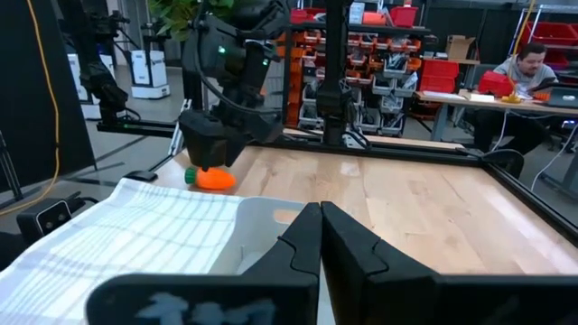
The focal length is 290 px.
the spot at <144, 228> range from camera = 1.3 ft.
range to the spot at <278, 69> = 8.2 ft.
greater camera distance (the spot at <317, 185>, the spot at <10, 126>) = The spot at <10, 126>.
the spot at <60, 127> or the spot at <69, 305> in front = The spot at <69, 305>.
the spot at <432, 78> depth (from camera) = 6.8 ft.
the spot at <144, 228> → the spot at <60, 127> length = 8.3 ft.
